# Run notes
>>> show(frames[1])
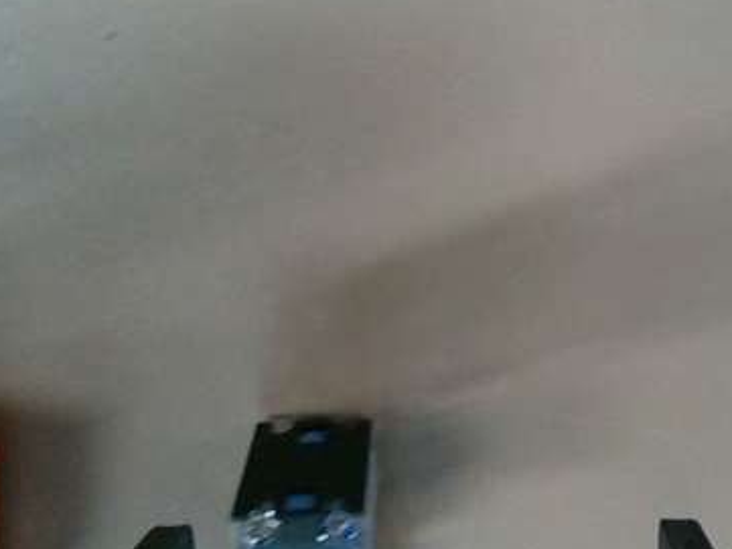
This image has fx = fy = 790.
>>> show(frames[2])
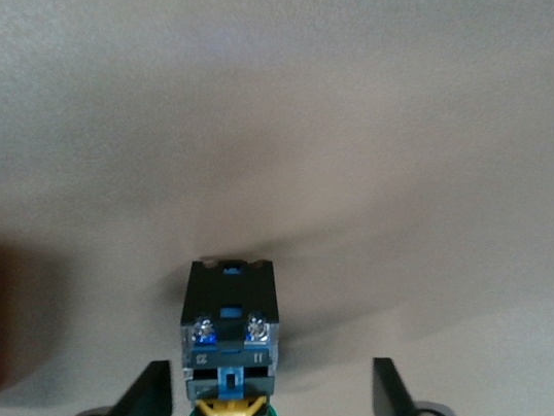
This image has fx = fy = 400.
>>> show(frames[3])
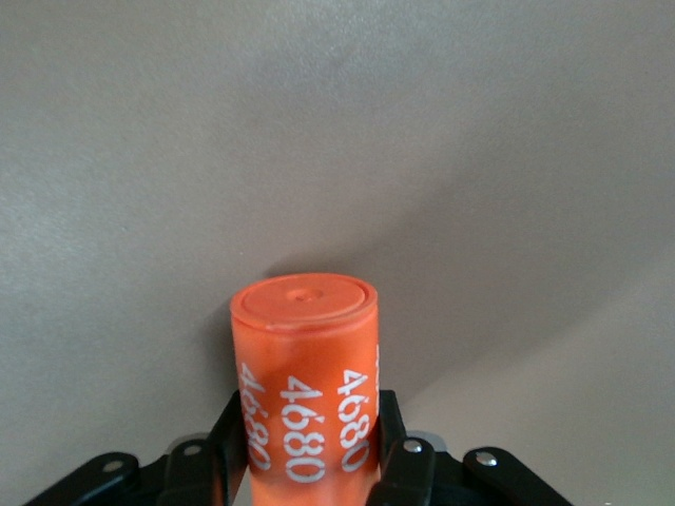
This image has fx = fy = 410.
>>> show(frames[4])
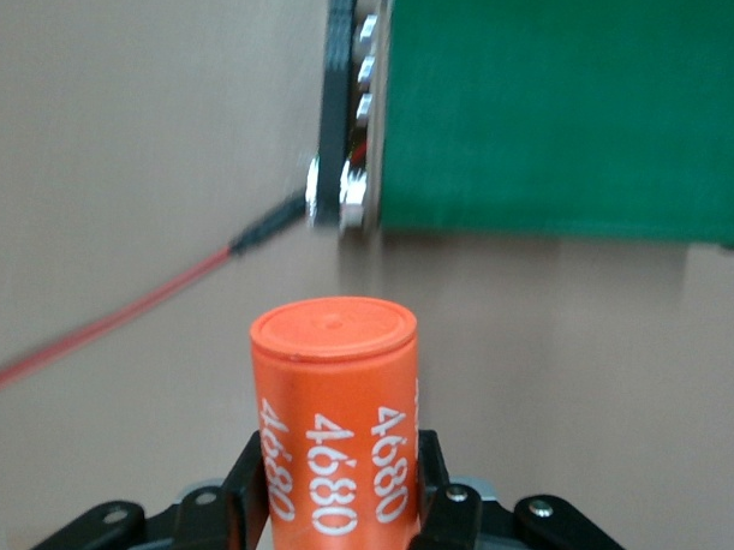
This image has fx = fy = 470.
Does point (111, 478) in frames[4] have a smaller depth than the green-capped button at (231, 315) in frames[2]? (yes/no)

no

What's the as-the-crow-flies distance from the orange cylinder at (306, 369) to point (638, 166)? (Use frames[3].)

roughly 15.8 centimeters

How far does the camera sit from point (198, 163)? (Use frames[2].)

roughly 13.0 centimeters

